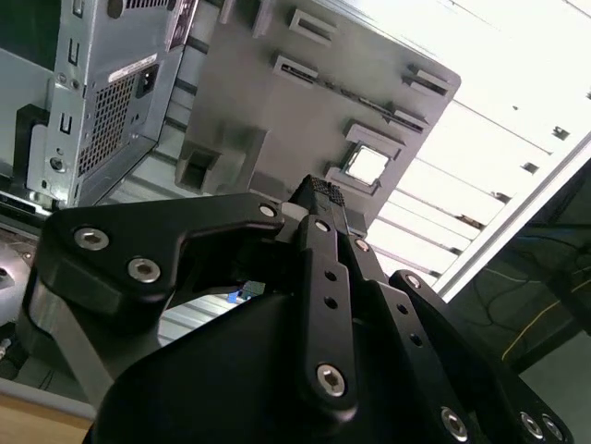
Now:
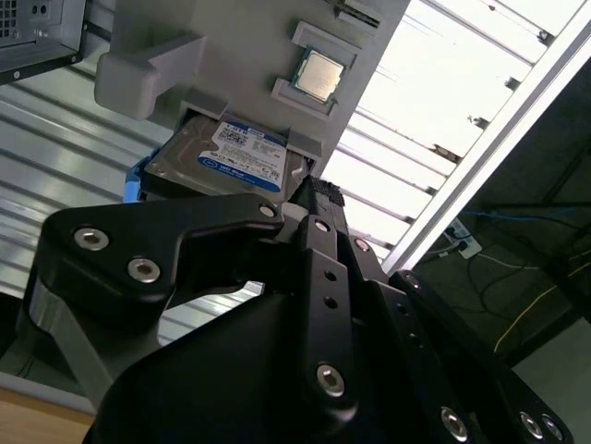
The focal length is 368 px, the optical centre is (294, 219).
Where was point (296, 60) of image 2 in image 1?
[348, 153]
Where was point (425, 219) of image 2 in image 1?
[451, 274]
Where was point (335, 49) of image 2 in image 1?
[382, 145]
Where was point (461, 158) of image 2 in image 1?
[484, 226]
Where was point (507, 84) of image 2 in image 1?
[525, 167]
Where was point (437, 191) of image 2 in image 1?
[462, 251]
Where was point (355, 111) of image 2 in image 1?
[396, 189]
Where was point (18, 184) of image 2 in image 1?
hidden
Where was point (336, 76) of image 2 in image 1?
[382, 165]
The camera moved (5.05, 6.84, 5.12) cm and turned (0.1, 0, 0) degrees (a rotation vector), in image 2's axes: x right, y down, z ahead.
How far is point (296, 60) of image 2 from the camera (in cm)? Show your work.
Match in image 1: (348, 153)
Lens distortion: small
Without the rotation = (348, 153) rotated by (-0.1, 0, 0) degrees = (348, 154)
Parallax in y = 154 - 60 = 94 px
Pixels from centre = 154 - 219 = -65 px
Depth = (focal length * move down - pixels from centre * move ahead) / parallax = (368 * 6.84 - (-65) * 5.12) / 94 = (2517.12 - (-332.8)) / 94 = 2849.92 / 94 = 30.3 cm
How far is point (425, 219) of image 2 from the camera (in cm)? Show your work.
Match in image 1: (451, 274)
Lens distortion: small
Without the rotation = (451, 274) rotated by (-0.1, 0, 0) degrees = (451, 275)
Parallax in y = 275 - 219 = 56 px
Pixels from centre = 275 - 219 = 56 px
Depth = (focal length * move down - pixels from centre * move ahead) / parallax = (368 * 6.84 - 56 * 5.12) / 56 = (2517.12 - 286.72) / 56 = 2230.4 / 56 = 39.8 cm
